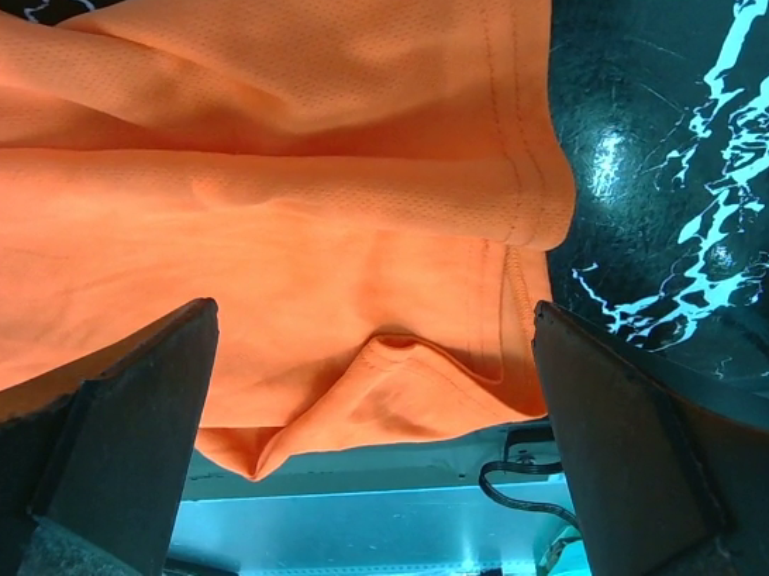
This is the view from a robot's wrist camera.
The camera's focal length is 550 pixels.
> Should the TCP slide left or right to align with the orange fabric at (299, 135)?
From what I can see, left.
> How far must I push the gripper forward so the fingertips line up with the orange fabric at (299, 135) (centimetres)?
3.9 cm along the approach axis.
